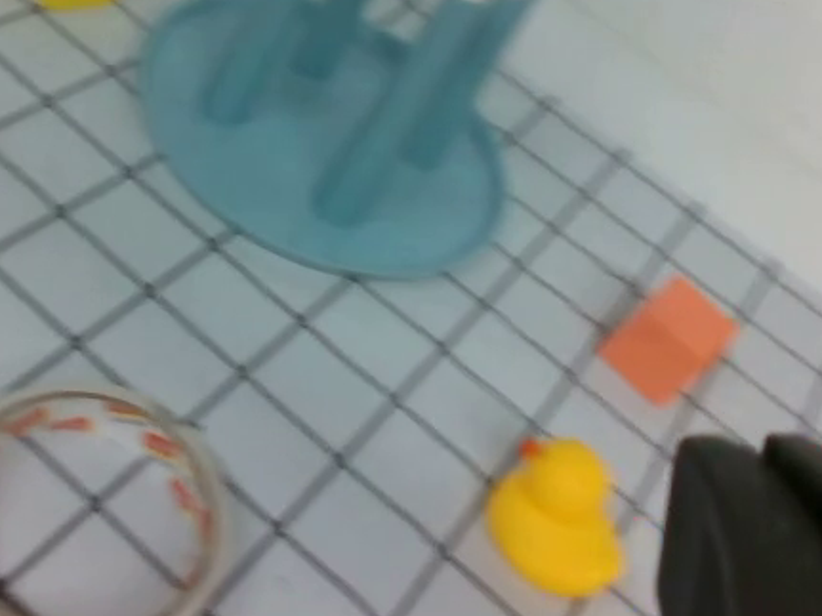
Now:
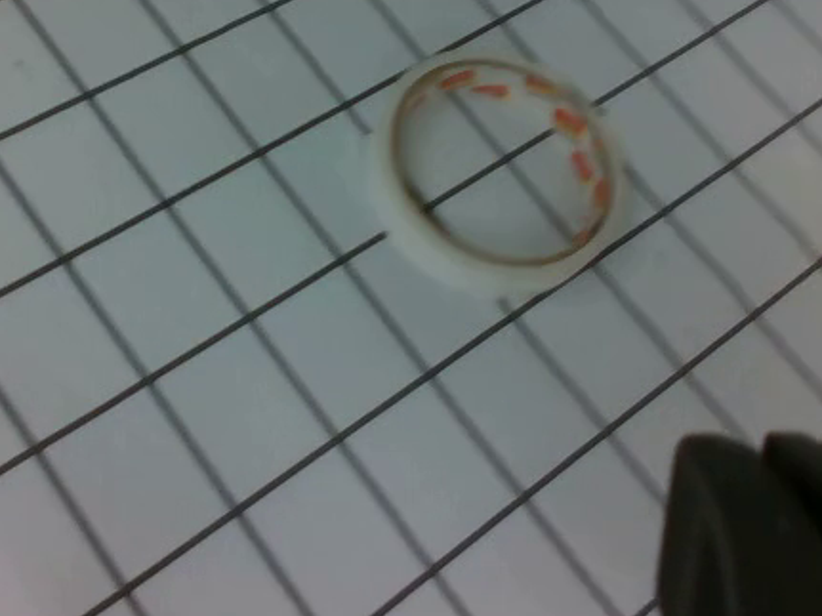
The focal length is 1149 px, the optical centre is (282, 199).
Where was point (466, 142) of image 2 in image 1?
[46, 492]
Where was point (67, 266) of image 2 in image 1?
out of view
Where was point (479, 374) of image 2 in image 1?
out of view
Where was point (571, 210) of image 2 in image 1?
[174, 551]
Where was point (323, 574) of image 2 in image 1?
out of view
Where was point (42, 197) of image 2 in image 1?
out of view
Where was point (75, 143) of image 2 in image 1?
out of view
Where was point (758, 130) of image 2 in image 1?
[362, 419]
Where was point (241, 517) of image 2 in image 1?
out of view
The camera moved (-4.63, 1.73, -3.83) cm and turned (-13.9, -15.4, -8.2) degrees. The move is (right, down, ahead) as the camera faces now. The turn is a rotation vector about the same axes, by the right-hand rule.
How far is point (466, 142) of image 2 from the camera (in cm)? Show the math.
In image 1: (46, 492)
Lens distortion: small
With the camera's turn undone = (46, 492) rotated by (13.9, 15.4, 8.2) degrees = (343, 190)
Parallax in x = 343 - 466 = -123 px
Pixels from centre = 343 - 282 = 61 px
Depth = (focal length * move right - pixels from centre * move ahead) / parallax = (1149 * (-4.63) - 61 * (-3.83)) / (-123) = (-5319.87 - (-233.63)) / (-123) = -5086.24 / (-123) = 41.4 cm
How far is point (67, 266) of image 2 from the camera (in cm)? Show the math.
In image 1: out of view, so can't triangulate
Estimated depth ≈ 36.5 cm
